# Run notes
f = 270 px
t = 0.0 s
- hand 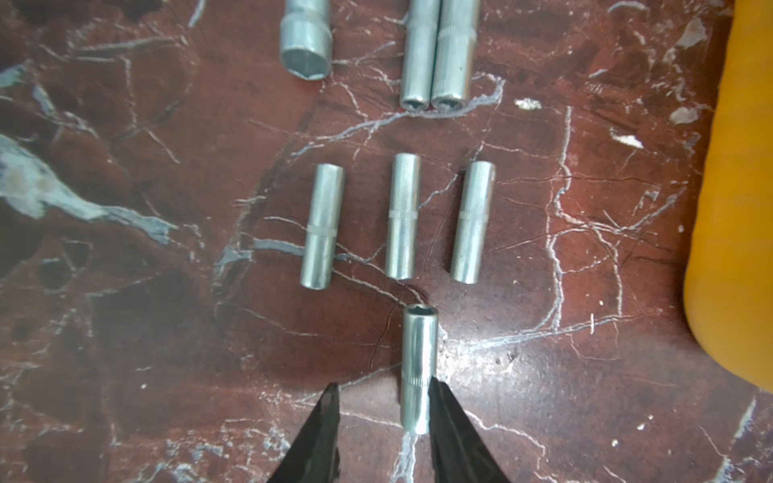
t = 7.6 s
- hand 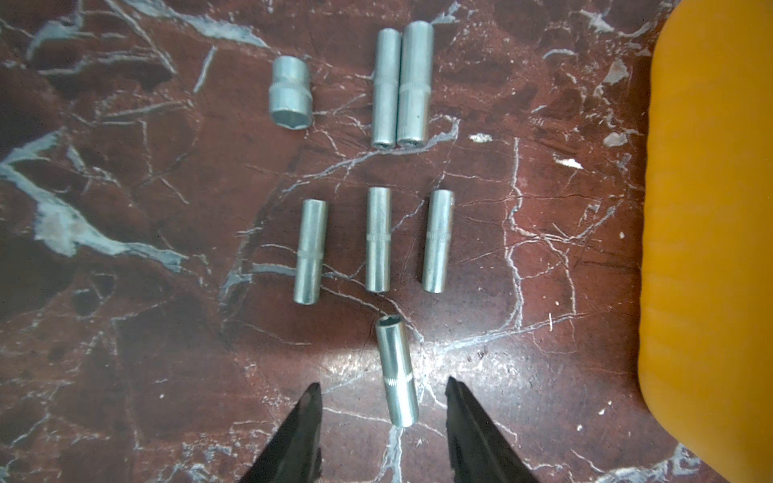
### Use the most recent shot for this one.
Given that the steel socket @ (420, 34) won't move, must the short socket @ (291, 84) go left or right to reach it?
right

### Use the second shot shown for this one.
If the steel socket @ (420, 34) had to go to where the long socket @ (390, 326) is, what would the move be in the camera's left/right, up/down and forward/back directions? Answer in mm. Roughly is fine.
13 left, 122 down, 8 forward

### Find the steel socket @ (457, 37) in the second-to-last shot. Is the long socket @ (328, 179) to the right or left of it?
left

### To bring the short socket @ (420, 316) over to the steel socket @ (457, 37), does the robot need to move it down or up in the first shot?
up

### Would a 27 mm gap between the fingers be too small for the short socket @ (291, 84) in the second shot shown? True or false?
False.

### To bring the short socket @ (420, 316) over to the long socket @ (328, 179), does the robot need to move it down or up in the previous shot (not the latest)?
up

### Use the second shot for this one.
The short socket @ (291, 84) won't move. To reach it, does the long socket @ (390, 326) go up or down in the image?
up

